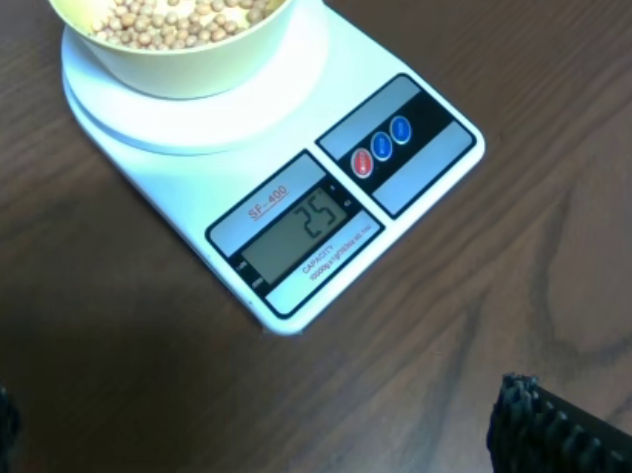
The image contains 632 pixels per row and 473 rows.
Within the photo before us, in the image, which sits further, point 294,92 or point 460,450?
point 294,92

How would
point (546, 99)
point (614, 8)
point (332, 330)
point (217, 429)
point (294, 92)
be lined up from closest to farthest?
point (217, 429)
point (332, 330)
point (294, 92)
point (546, 99)
point (614, 8)

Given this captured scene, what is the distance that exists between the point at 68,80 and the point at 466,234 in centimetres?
21.8

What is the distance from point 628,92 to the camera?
31.0cm

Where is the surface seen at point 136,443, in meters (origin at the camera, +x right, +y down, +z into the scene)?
(-0.077, 0.088, 0.205)

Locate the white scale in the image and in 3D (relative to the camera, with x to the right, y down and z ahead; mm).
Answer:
(269, 189), at (-23, -22, 238)

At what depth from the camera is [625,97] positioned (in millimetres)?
308

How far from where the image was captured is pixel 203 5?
24.9cm

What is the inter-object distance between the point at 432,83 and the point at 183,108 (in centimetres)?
14.9

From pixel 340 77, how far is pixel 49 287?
0.600ft

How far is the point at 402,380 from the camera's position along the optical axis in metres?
0.23

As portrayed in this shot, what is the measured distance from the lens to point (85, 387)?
0.21 m

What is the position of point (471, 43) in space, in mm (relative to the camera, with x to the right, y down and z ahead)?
(94, -118, 317)

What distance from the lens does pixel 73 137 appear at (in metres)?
0.27

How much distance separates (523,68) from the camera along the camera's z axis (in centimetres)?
31.1

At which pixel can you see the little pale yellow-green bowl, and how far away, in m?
[177, 63], 0.204 m

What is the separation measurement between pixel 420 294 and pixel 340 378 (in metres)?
0.06

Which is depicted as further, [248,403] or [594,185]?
[594,185]

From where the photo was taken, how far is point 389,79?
0.892 ft
